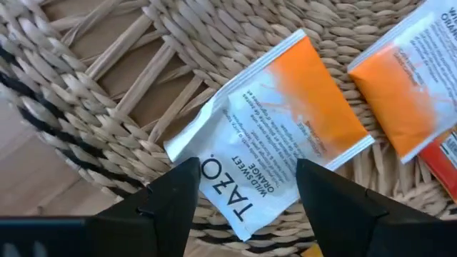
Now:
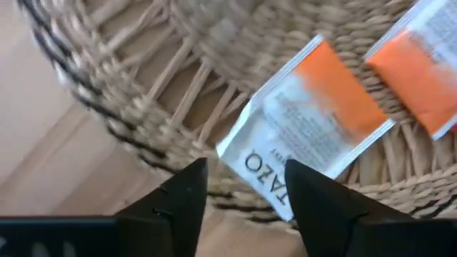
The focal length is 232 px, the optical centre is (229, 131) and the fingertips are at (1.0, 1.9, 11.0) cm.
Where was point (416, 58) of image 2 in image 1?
[398, 76]
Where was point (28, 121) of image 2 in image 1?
out of view
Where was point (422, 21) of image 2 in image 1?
[407, 38]
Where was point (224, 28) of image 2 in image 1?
[196, 5]
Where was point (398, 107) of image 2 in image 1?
[372, 126]
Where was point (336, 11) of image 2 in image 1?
[325, 11]
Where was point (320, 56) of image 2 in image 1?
[300, 53]
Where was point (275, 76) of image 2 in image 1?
[246, 69]
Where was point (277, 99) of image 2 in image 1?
[245, 97]
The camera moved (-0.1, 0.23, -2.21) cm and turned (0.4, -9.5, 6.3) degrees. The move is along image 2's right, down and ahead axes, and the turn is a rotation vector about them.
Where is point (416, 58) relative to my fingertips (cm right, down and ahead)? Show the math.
In image 1: (398, 76)
Lens distortion: small
Without the rotation = (398, 76) rotated by (-0.4, 9.5, -6.3) degrees = (456, 46)
Disparity in x = 456 - 416 = 40 px
Pixels from centre = 456 - 229 = 227 px
Depth = (focal length * move right - pixels from centre * move ahead) / disparity = (232 * (-0.1) - 227 * (-2.21)) / 40 = (-23.2 - (-501.67)) / 40 = 478.47 / 40 = 12.0 cm
Right of the camera = (x - centre x) * depth / focal length = (416 - 229) * 12.0 / 232 = 9.7 cm
Down from the camera = (y - centre y) * depth / focal length = (58 - 131) * 12.0 / 232 = -3.8 cm
From the fingertips = (right, down, depth) - fingertips = (9.7, -3.8, 12.0) - (1.0, 1.9, 11.0) = (8.7, -5.7, 1.0) cm
Is that point where the fingertips would close? no
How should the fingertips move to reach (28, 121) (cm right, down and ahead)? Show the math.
In image 1: out of view, so can't triangulate
Depth by eye ≈ 12.8 cm
Right of the camera = (x - centre x) * depth / focal length = (28 - 229) * 12.8 / 232 = -11.1 cm
Down from the camera = (y - centre y) * depth / focal length = (121 - 131) * 12.8 / 232 = -0.6 cm
From the fingertips = (right, down, depth) - fingertips = (-11.1, -0.6, 12.8) - (1.0, 1.9, 11.0) = (-12.1, -2.5, 1.8) cm
Is that point where the fingertips would close? no
